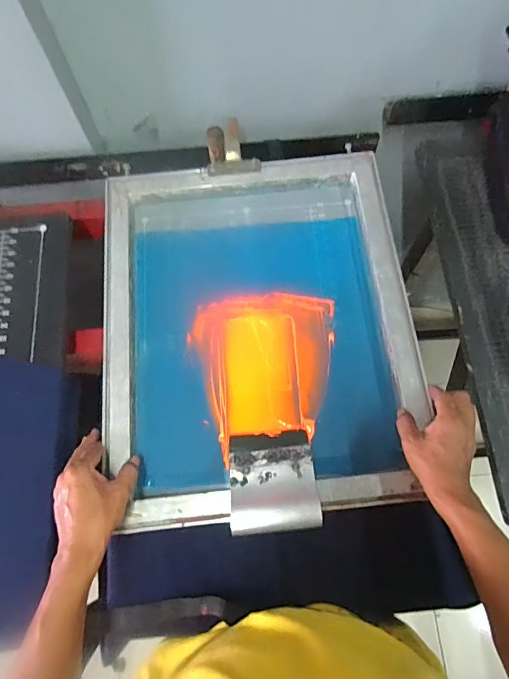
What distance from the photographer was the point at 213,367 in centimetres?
58.8

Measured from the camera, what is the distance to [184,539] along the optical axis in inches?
19.45

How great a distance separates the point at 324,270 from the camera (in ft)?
2.108

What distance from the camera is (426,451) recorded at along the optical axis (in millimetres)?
467

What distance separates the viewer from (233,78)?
0.744m

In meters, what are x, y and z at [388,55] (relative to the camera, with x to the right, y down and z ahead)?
(0.210, -0.442, 0.694)

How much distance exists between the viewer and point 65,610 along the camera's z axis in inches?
15.67

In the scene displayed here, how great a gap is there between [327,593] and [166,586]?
19.0 cm

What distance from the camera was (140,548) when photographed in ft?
1.637

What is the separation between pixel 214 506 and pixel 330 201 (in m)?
0.480

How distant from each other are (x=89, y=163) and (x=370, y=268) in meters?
0.473

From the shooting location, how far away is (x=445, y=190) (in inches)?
26.08

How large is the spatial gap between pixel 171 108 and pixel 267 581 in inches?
29.50

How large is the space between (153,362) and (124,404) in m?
0.077

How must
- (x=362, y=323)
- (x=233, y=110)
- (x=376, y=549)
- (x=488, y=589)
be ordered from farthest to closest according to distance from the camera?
(x=233, y=110)
(x=362, y=323)
(x=376, y=549)
(x=488, y=589)

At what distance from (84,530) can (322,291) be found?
1.418 feet

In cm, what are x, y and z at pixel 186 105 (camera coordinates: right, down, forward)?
(-11.7, -40.0, 76.5)

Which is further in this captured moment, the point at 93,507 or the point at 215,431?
the point at 215,431

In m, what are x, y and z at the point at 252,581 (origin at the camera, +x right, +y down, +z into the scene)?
(-0.002, 0.280, 0.478)

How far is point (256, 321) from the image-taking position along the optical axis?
0.606 metres

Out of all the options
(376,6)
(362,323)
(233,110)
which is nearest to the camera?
(362,323)

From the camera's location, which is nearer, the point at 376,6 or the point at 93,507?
the point at 93,507
